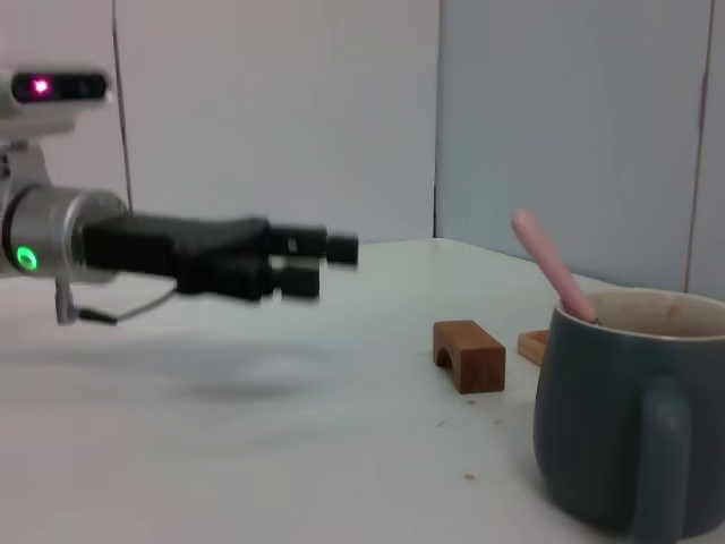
Q: the point at (707, 399) further from lens than the spoon seen at (553, 268)
True or false?
A: false
Q: the point at (325, 360) further from lens than the point at (424, 315)
True or false?
A: false
Q: the point at (373, 486) further from lens than the point at (218, 279)
True or false?
A: false
Q: Looking at this photo, what's the depth of the point at (168, 442)? Tell me briefly.
A: Depth: 36.8 centimeters.
Q: How far does the spoon seen at (553, 268) sit from the point at (168, 442)? Tell me briefly.
A: It comes to 21.9 centimeters.
Q: What's the camera depth reading for the point at (196, 482)? Tell me briefly.
A: About 32.9 centimeters from the camera.
